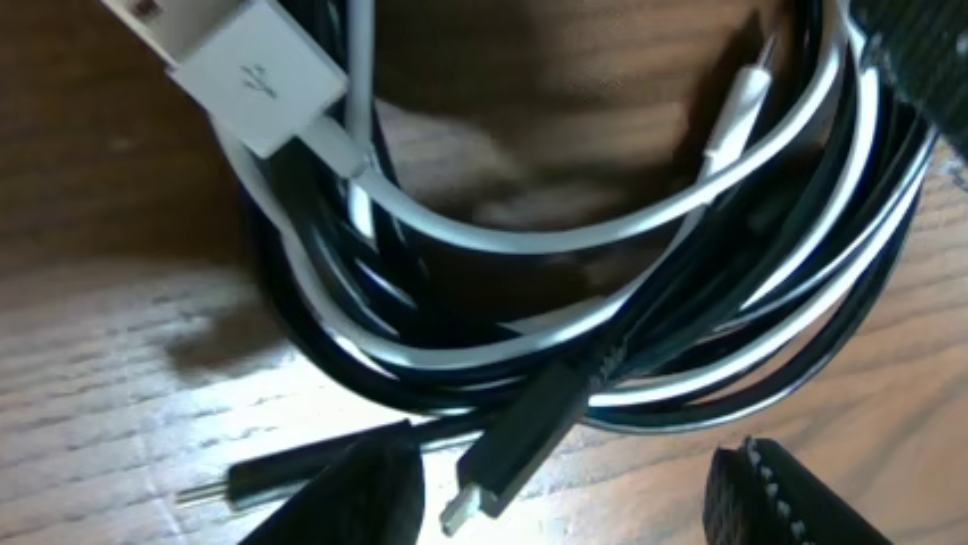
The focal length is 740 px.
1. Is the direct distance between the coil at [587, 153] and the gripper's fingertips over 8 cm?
No
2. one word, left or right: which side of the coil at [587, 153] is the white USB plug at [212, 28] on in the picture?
left
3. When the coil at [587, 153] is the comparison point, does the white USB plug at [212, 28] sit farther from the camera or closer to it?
closer
